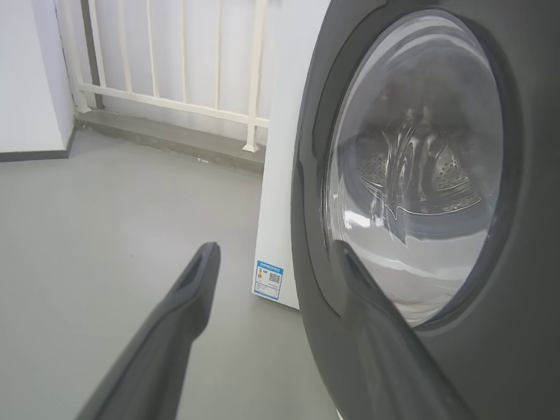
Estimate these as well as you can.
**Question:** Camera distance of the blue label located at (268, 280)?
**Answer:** 71.4 cm, roughly.

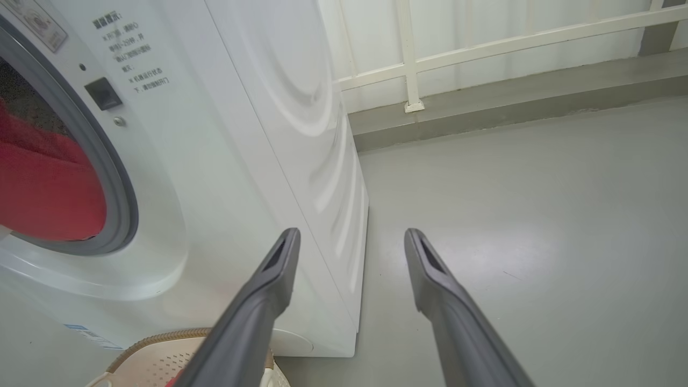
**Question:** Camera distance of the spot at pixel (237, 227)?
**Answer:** 26.2 cm, roughly.

